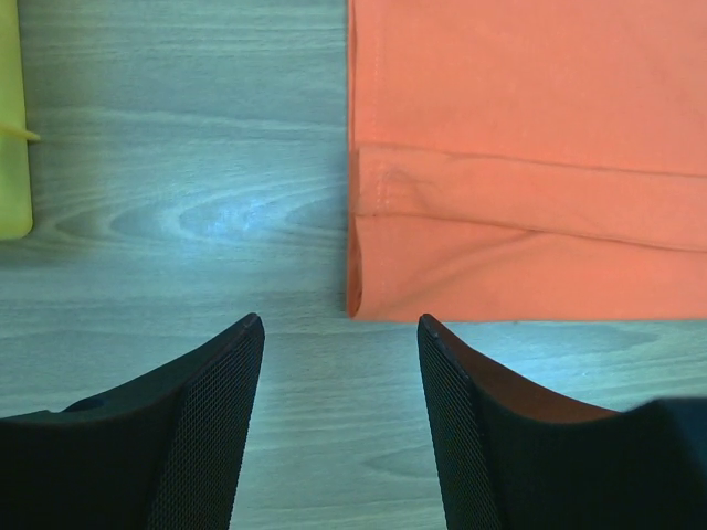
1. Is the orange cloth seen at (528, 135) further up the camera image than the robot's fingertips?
yes
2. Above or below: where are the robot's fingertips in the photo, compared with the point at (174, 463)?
above
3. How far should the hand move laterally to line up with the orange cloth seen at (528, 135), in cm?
10.6 centimeters right
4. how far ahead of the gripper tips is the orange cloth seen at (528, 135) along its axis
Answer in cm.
13.7 centimeters
